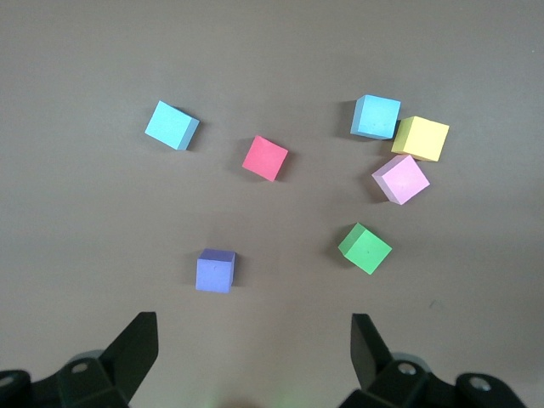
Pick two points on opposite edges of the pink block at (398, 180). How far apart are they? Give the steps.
Real span ~ 7.0 cm
Endpoints: (383, 191), (418, 167)
Apparent span = sqrt((418 - 383)**2 + (191 - 167)**2) = 42 px
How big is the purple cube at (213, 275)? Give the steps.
Real span ~ 7.6 cm
Endpoints: (212, 290), (217, 250)
Apparent span = sqrt((217 - 212)**2 + (290 - 250)**2) = 40 px
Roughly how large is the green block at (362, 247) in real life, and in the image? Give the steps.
Real span ~ 7.4 cm
Endpoints: (347, 236), (381, 262)
Apparent span = sqrt((381 - 347)**2 + (262 - 236)**2) = 43 px
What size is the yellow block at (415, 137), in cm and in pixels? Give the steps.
Real span ~ 7.7 cm
Endpoints: (396, 131), (442, 145)
Apparent span = sqrt((442 - 396)**2 + (145 - 131)**2) = 48 px
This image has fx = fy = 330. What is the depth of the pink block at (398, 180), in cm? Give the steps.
Distance = focal length * real span / apparent span = 330 * 7.0 / 42 = 55.0 cm
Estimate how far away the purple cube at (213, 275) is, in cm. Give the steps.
Distance = focal length * real span / apparent span = 330 * 7.6 / 40 = 62.7 cm
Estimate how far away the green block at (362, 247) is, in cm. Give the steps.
Distance = focal length * real span / apparent span = 330 * 7.4 / 43 = 56.8 cm
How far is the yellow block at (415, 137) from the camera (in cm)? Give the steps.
Distance = focal length * real span / apparent span = 330 * 7.7 / 48 = 52.9 cm
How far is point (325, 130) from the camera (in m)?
0.604
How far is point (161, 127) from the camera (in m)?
0.544
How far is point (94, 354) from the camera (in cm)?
67.4
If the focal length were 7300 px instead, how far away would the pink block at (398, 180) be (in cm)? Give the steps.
Distance = focal length * real span / apparent span = 7300 * 7.0 / 42 = 1216.7 cm
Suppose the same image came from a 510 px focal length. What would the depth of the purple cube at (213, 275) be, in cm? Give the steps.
Distance = focal length * real span / apparent span = 510 * 7.6 / 40 = 96.9 cm
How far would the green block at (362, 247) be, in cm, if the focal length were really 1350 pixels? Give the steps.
Distance = focal length * real span / apparent span = 1350 * 7.4 / 43 = 232.3 cm
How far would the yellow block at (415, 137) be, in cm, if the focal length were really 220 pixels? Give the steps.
Distance = focal length * real span / apparent span = 220 * 7.7 / 48 = 35.3 cm
